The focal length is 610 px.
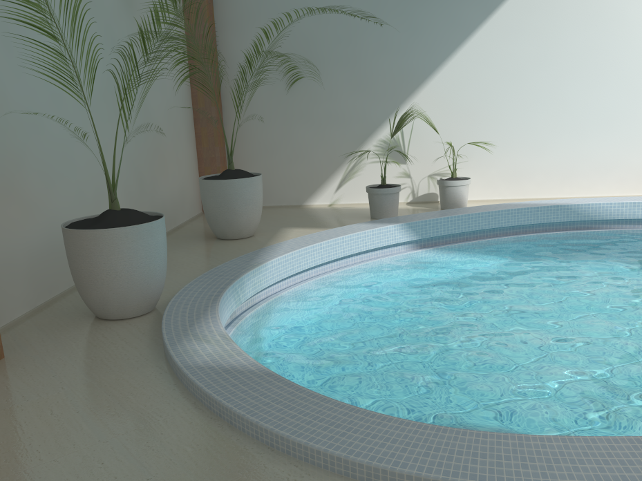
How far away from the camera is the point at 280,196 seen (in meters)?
8.29

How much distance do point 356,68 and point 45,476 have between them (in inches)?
253

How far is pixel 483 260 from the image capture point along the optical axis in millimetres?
6078

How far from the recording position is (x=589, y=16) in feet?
24.1

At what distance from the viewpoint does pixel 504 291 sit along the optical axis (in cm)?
508

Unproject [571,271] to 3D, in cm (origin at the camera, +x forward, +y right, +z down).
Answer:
(555, 229, 29)

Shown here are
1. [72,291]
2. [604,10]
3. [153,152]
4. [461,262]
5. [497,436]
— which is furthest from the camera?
[604,10]

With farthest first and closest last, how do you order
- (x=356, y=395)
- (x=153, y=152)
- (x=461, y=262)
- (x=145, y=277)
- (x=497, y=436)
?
(x=153, y=152) → (x=461, y=262) → (x=145, y=277) → (x=356, y=395) → (x=497, y=436)

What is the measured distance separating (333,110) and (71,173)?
3.89 metres

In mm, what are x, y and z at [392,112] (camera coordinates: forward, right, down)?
(7867, 913, -1633)

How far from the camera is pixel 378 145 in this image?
26.2 feet

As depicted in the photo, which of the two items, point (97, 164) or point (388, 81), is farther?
point (388, 81)

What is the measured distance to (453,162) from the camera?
744 centimetres

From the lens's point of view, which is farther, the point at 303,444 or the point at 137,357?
the point at 137,357

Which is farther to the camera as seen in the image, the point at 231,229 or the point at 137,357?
the point at 231,229

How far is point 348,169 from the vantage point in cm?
809

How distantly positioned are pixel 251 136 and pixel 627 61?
4.76 meters

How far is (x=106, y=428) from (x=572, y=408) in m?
2.30

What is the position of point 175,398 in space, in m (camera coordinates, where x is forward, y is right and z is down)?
(2.93, -0.69, 0.76)

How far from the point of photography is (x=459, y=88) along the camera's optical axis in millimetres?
7705

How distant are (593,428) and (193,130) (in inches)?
243

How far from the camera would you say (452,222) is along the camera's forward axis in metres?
6.72

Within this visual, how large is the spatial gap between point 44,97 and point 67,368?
7.32ft
